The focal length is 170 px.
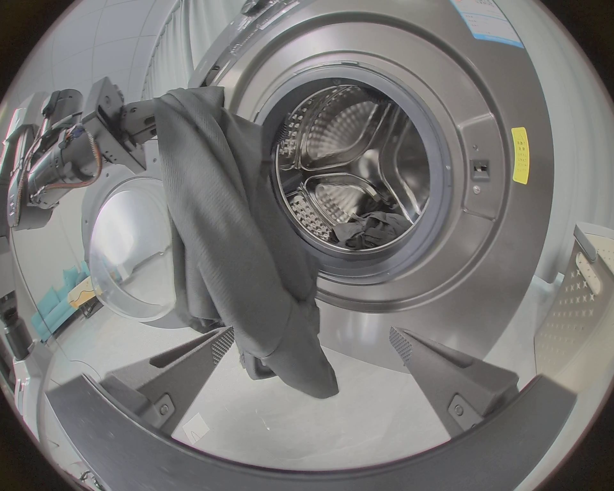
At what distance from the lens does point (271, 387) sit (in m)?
0.393

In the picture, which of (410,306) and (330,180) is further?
(330,180)

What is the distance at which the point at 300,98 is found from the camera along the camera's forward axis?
0.208 m

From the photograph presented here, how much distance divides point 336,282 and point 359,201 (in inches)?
13.41

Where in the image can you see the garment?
[237, 249]

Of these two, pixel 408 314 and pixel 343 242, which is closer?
pixel 408 314

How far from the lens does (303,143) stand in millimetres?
515

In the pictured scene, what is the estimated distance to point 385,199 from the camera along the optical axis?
1.494ft

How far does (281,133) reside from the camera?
10.92 inches

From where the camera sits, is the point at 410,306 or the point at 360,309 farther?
the point at 360,309

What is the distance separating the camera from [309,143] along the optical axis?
1.687 feet

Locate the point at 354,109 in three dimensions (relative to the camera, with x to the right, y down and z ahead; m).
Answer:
(0.135, -0.393, 0.387)

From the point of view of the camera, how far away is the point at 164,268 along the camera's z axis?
0.305 meters

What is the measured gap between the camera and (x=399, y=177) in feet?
1.318

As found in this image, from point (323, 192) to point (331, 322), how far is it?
432 mm

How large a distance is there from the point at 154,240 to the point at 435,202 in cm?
48.9

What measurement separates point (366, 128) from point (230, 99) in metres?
0.346

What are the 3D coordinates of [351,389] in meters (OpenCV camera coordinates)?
(0.115, 0.378, 0.341)
